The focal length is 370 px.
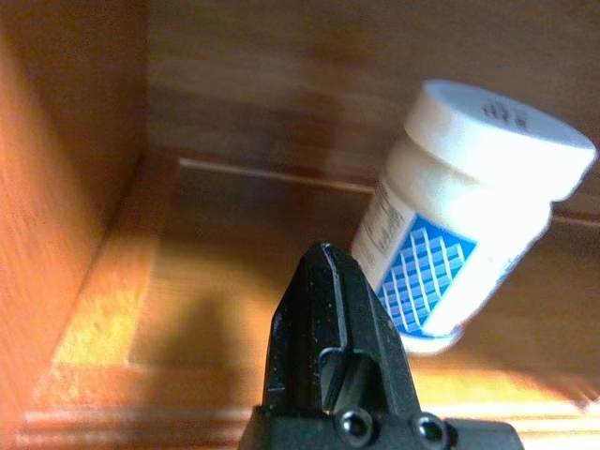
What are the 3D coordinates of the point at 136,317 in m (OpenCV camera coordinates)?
(-0.066, 0.037, 0.147)

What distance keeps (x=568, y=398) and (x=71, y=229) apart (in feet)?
0.753

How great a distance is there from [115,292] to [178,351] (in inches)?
1.55

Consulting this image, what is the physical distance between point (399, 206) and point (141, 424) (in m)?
0.115

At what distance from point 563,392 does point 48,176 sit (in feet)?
0.760

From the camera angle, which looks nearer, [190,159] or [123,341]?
[123,341]

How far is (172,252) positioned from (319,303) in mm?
125

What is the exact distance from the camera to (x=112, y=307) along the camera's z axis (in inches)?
5.80

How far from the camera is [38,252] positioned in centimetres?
11.9

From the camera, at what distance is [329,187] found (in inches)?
11.13

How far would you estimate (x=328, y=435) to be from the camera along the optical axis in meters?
0.057

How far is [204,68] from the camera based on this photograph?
0.234 meters

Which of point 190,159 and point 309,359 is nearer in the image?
point 309,359

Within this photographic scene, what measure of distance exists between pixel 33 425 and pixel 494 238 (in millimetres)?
160

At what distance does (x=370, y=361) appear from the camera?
6.7cm

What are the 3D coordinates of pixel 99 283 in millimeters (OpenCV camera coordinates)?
(-84, 24, 154)

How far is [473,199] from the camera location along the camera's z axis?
123 mm

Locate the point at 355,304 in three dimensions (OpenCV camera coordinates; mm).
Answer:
(12, 17, 78)

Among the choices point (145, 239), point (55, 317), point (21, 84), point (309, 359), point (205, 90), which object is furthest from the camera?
point (205, 90)

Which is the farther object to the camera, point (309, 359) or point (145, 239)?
point (145, 239)

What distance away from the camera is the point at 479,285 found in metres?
0.142

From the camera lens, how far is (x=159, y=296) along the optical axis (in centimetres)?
15.9

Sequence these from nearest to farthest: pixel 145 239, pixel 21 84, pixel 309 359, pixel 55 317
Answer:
pixel 309 359 < pixel 21 84 < pixel 55 317 < pixel 145 239
